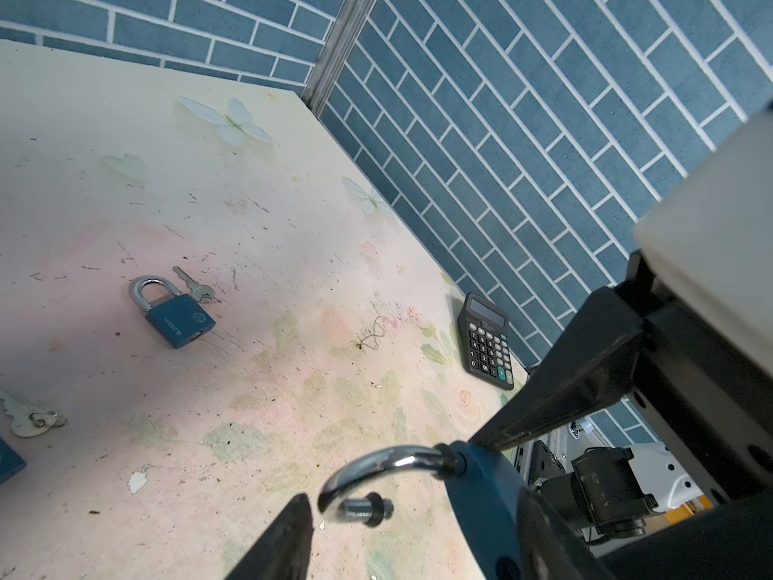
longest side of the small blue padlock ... 6.9 centimetres
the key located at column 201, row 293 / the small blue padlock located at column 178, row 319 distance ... 4.3 centimetres
